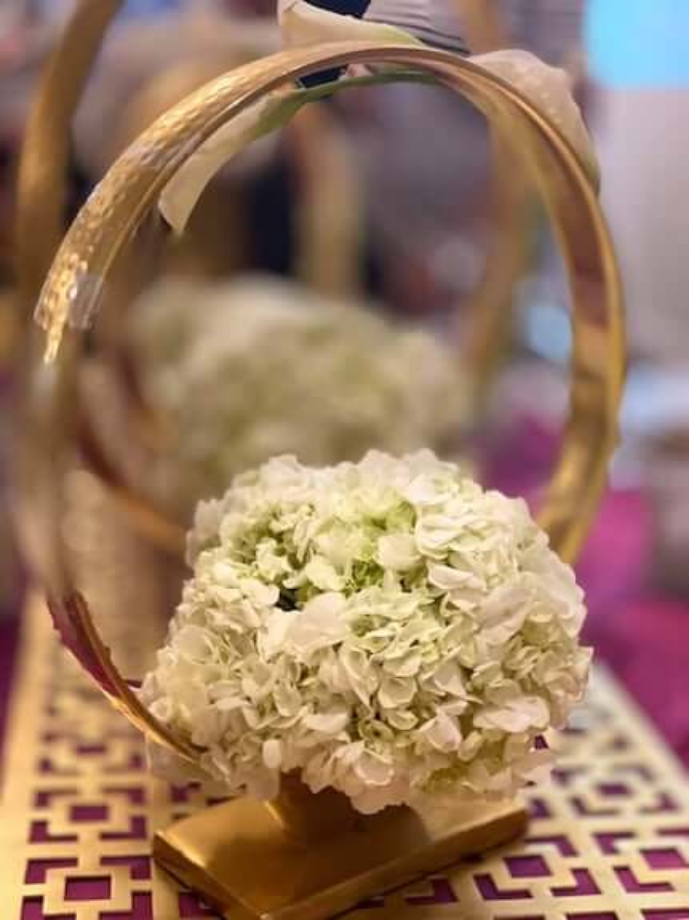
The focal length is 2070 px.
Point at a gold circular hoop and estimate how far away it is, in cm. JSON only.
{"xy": [560, 205], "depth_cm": 117.9}
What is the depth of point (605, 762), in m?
1.300
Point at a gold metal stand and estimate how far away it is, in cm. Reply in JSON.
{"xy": [326, 866], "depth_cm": 109.5}
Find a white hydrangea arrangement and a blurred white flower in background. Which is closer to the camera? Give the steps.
White hydrangea arrangement: pixel (371, 634), depth ≈ 100.5 cm
Blurred white flower in background: pixel (285, 380), depth ≈ 161.8 cm
Comparison: 100.5 < 161.8
Closer: white hydrangea arrangement
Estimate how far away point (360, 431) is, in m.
1.600
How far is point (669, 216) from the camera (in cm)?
214.0
